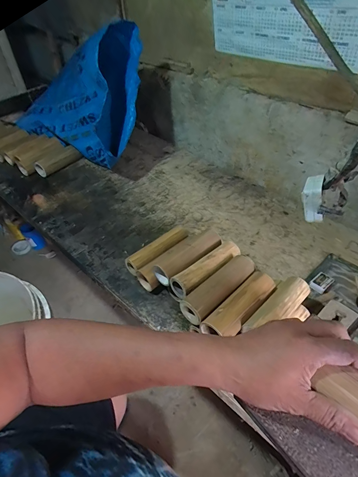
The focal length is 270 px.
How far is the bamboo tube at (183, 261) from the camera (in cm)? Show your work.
Edge pixels: (157, 279), (215, 232)
True size ≈ 18.1 cm
Apparent size = √((215 − 157)² + (279 − 232)²) = 75 px
Distance = focal length × true size / apparent size = 270 × 18.1 / 75 = 65.2 cm
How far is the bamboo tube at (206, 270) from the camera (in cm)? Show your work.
Edge pixels: (173, 292), (235, 244)
True size ≈ 17.8 cm
Apparent size = √((235 − 173)² + (292 − 244)²) = 78 px
Distance = focal length × true size / apparent size = 270 × 17.8 / 78 = 61.6 cm
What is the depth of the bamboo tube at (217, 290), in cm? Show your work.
Edge pixels: (185, 317), (248, 257)
True size ≈ 18.3 cm
Apparent size = √((248 − 185)² + (317 − 257)²) = 87 px
Distance = focal length × true size / apparent size = 270 × 18.3 / 87 = 56.8 cm
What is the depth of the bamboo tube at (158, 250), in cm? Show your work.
Edge pixels: (128, 269), (182, 227)
True size ≈ 18.3 cm
Apparent size = √((182 − 128)² + (269 − 227)²) = 68 px
Distance = focal length × true size / apparent size = 270 × 18.3 / 68 = 72.7 cm
